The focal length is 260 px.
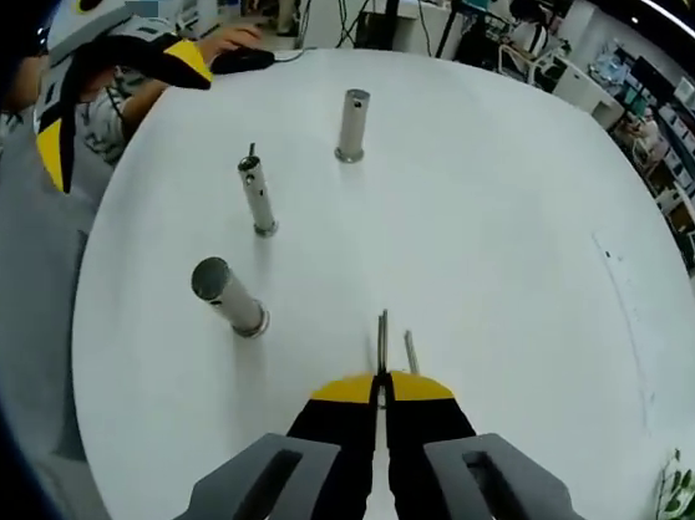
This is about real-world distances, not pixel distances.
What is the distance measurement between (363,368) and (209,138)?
0.264 meters

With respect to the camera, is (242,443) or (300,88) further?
(300,88)

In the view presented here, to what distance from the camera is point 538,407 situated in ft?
0.445

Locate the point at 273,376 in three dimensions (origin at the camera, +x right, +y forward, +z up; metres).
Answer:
(-0.045, 0.142, -0.069)

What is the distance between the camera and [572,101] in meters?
1.761

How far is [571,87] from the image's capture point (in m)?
1.683

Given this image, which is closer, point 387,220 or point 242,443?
point 242,443

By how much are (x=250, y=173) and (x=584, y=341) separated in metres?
0.298

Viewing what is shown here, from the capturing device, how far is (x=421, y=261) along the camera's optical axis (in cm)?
18.5

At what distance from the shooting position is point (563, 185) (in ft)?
0.841

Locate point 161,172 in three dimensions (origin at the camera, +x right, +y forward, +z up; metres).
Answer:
(-0.193, 0.209, 0.087)

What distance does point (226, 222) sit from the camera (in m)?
0.187

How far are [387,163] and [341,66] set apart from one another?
0.243m

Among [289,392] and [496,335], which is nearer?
[289,392]

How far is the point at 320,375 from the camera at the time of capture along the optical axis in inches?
5.71

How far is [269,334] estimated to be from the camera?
154 millimetres

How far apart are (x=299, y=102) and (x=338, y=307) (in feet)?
0.806

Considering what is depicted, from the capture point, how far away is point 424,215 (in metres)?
0.205

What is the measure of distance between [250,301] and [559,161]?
0.441 metres

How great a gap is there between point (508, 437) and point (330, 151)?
27.9 centimetres

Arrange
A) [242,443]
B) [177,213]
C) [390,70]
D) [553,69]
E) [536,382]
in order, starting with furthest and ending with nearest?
[553,69] → [390,70] → [177,213] → [536,382] → [242,443]

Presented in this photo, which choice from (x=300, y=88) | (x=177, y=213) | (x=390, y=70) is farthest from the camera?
(x=390, y=70)

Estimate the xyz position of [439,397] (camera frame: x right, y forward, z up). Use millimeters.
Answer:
(31, 78, -48)
